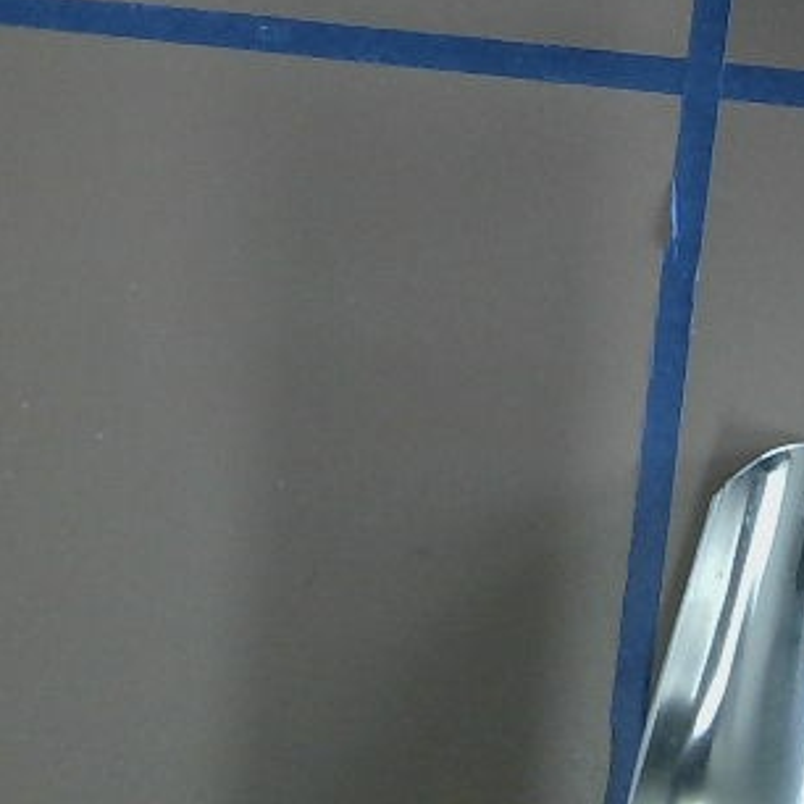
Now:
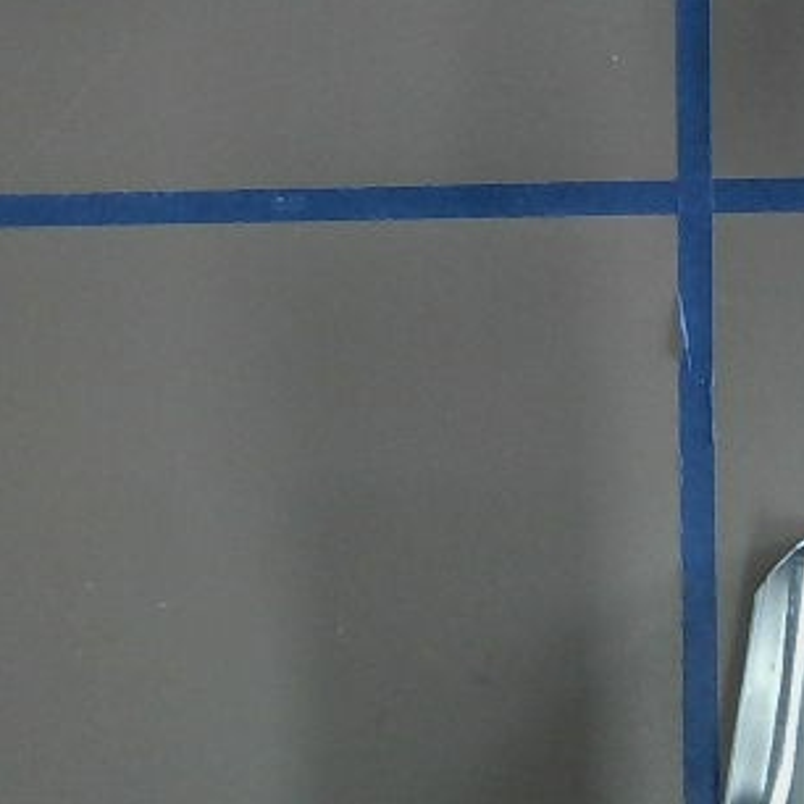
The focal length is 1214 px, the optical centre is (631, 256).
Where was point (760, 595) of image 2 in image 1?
[716, 502]
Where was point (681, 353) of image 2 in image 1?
[668, 242]
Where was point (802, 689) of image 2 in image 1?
[747, 603]
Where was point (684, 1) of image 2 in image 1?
out of view
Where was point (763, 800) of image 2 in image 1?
[693, 707]
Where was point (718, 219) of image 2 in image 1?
[725, 106]
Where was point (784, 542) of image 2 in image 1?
[749, 451]
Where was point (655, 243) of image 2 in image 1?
[655, 122]
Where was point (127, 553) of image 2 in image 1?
[67, 377]
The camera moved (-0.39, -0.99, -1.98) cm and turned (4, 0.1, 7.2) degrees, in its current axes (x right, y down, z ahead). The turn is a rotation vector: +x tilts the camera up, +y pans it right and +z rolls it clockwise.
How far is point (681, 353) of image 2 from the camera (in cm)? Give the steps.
Match in image 1: (668, 242)
Lens distortion: small
Corrected for the turn = (668, 242) rotated by (-4, -0.1, -7.2) degrees = (669, 322)
Disparity in y = 322 - 353 = -31 px
Pixels from centre = 322 - 256 = 66 px
Depth = (focal length × move down - pixels from centre × move ahead) / disparity = (1214 × (-0.99) - 66 × (-1.98)) / (-31) = (-1201.86 - (-130.68)) / (-31) = -1071.18 / (-31) = 34.6 cm
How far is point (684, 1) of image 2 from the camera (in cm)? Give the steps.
Match in image 1: out of view, so can't triangulate
Depth by eye ≈ 35.6 cm
